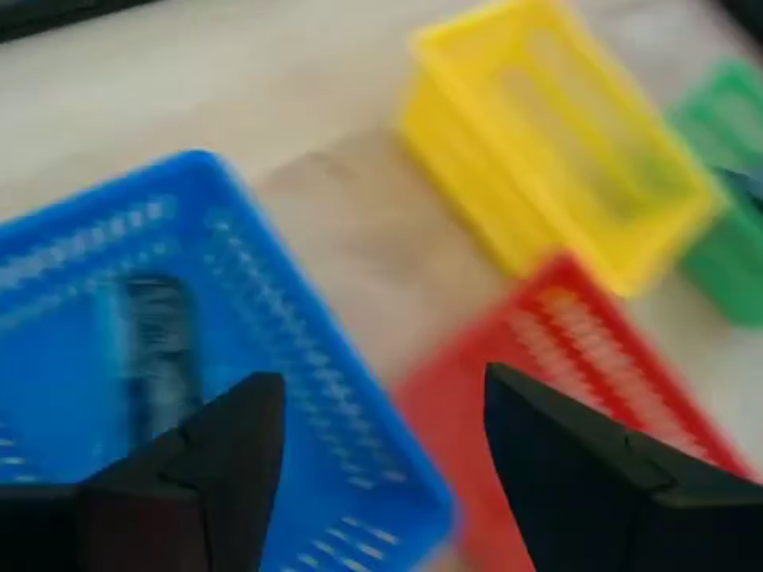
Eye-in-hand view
fingertips—the blue basket at x=11, y=286 distance?
approximately 13.2 centimetres
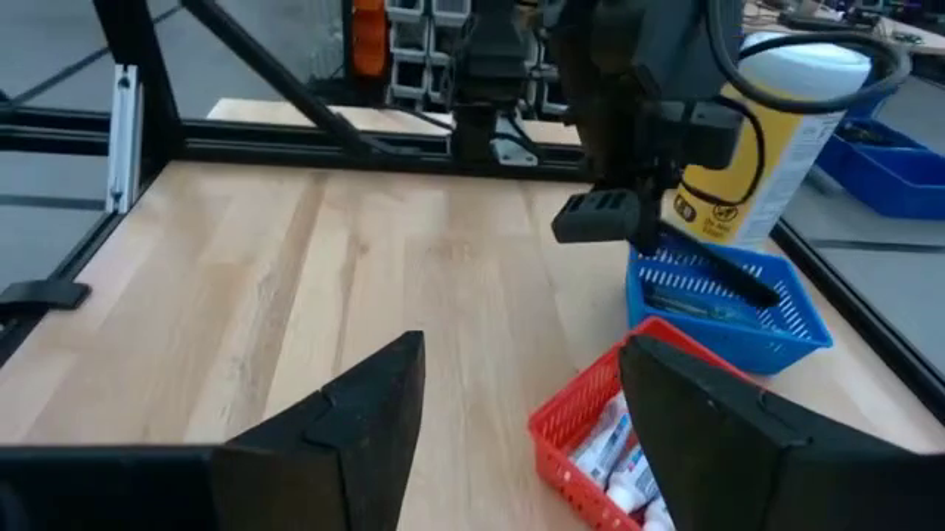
fingertips—the dark strip at x=740, y=280 distance?
approximately 41.7 centimetres
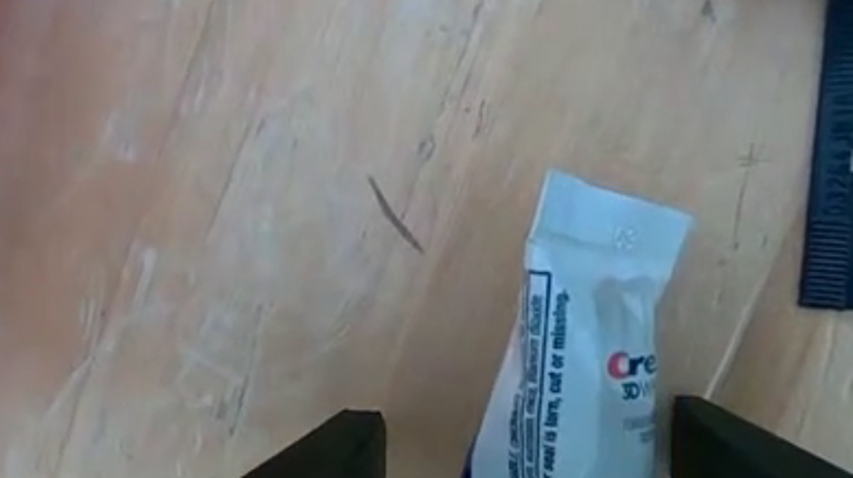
fingertips—the white mini tube distance?
approximately 1.8 centimetres
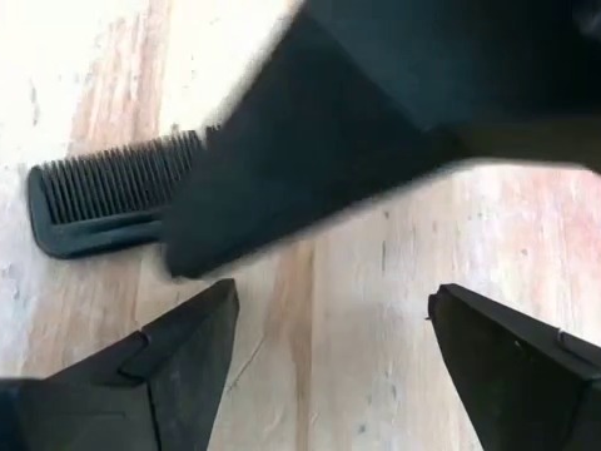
fingertips—the black comb distance?
approximately 6.5 centimetres
